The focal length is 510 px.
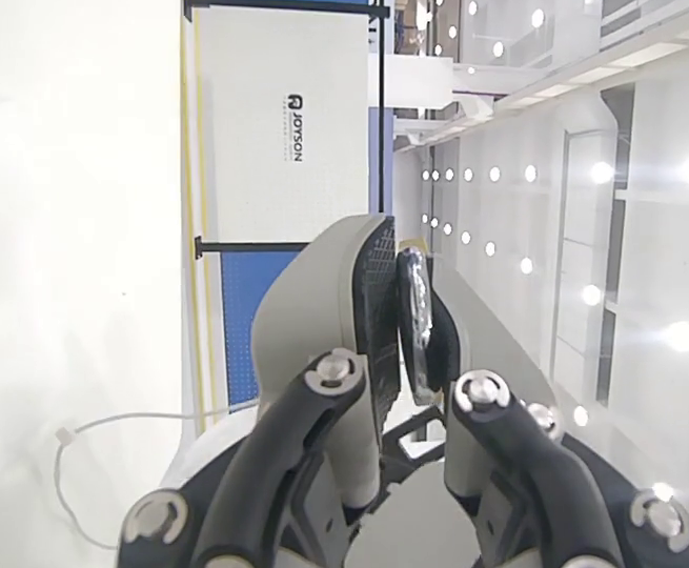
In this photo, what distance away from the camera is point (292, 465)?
8.1cm

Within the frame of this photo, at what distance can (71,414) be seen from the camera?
0.399m

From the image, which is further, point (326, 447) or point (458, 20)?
point (458, 20)

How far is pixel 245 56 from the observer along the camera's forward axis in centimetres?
287.2

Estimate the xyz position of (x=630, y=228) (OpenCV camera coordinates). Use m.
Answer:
(2.576, -0.497, 4.212)

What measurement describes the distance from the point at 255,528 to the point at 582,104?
5.561 metres

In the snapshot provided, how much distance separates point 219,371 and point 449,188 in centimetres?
467.3

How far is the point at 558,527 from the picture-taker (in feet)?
0.215

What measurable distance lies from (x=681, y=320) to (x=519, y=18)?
12.690 feet

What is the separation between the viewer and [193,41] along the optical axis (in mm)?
2861

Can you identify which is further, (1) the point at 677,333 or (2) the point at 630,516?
(1) the point at 677,333

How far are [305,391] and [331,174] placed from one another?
299.6 centimetres

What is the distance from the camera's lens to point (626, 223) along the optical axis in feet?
13.975

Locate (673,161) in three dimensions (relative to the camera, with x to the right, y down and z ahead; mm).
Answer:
(2666, -997, 3702)

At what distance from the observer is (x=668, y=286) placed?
12.570 feet

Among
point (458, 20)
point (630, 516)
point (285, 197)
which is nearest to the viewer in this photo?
point (630, 516)

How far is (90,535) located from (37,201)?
0.283m

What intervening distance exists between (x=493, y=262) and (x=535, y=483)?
22.641 ft

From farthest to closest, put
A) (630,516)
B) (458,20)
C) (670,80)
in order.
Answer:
1. (458,20)
2. (670,80)
3. (630,516)

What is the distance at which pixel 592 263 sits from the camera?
15.409 ft

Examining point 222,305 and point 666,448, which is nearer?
point 222,305

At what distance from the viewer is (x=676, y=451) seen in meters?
3.841

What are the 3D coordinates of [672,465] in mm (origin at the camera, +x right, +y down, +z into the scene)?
(2756, 1549, 3892)
